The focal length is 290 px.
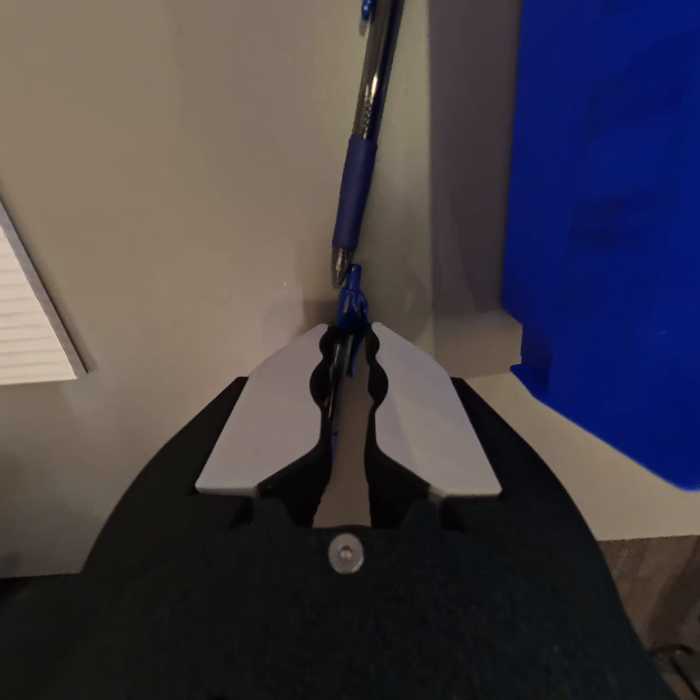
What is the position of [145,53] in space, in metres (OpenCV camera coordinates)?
(-0.073, -0.106, 0.105)

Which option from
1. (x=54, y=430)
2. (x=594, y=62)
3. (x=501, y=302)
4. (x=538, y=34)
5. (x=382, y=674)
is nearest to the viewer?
(x=382, y=674)

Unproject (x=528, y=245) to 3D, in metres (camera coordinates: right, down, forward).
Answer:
(0.065, -0.038, 0.107)

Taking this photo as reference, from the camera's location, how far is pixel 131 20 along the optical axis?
102 mm

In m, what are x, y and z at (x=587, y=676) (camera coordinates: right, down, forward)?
(0.031, 0.042, 0.038)

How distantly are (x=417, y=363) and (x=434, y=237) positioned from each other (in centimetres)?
6.2

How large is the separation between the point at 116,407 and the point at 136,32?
0.541ft

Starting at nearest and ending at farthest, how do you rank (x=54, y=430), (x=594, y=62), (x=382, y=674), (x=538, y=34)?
(x=382, y=674)
(x=594, y=62)
(x=538, y=34)
(x=54, y=430)

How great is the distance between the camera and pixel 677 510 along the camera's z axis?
19.0cm

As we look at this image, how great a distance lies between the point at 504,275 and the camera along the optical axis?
0.431ft

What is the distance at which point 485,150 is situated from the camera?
0.381 ft

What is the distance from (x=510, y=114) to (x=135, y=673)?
175 millimetres

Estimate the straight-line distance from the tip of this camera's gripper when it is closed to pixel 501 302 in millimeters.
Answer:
73

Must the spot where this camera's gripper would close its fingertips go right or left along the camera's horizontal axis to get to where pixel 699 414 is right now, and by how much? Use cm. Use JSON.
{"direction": "right", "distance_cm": 5.9}

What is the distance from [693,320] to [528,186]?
0.076 m

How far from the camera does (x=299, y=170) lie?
0.119 meters

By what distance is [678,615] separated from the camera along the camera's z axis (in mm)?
1402

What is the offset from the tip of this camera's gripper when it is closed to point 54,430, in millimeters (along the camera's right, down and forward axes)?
(-169, 56, 26)

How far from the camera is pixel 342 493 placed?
7.36 inches

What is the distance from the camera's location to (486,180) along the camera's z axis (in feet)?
0.394

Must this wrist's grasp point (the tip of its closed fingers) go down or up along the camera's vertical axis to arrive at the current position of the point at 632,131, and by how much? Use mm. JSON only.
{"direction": "up", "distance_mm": 34}

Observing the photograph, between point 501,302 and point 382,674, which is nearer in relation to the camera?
point 382,674

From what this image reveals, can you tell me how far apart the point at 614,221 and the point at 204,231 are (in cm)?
13.9

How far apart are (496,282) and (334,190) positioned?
0.274 feet

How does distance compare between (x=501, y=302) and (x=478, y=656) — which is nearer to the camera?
(x=478, y=656)

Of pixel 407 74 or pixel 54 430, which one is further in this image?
pixel 54 430

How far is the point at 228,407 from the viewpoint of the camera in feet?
0.271
